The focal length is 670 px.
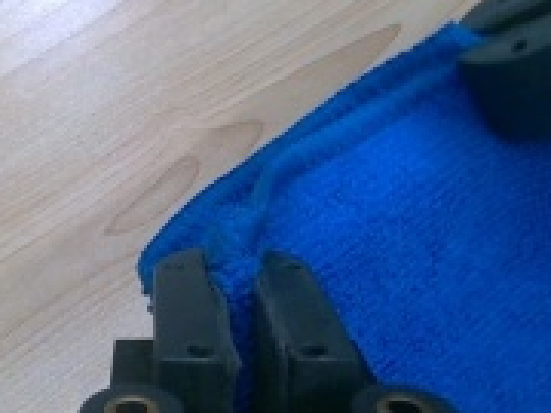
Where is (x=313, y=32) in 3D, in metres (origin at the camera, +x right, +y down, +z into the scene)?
(0.011, -0.059, 0.237)

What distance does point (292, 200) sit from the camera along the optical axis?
0.360ft

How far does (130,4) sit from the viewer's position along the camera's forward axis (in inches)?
8.95

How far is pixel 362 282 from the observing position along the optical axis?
0.359 ft

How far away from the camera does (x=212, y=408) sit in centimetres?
7.6

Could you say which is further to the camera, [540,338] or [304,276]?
[540,338]

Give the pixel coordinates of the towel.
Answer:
(546,298)

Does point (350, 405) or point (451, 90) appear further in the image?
point (451, 90)

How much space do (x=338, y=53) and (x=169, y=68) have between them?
5.8 cm

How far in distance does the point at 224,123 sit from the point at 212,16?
4.8 cm

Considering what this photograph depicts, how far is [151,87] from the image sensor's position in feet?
0.680

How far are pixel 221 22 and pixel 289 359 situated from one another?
0.176m

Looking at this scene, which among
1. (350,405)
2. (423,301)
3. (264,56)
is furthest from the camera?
(264,56)

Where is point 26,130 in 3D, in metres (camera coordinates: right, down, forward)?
(-0.073, -0.023, 0.187)

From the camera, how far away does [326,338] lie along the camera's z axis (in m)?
0.079

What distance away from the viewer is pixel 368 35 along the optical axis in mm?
242

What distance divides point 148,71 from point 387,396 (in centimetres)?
16.1

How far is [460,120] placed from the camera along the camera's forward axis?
13.2cm
